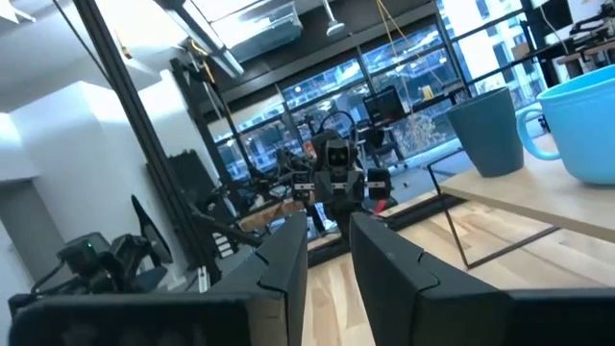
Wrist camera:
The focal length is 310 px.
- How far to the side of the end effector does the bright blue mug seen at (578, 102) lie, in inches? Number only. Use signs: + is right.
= 8.4
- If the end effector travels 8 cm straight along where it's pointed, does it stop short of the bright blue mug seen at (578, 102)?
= yep
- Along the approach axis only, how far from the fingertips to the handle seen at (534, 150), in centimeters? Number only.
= 22.7
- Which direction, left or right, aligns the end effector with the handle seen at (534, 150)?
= right
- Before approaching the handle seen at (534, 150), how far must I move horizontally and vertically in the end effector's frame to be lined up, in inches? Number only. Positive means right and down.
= 9.3, 1.5
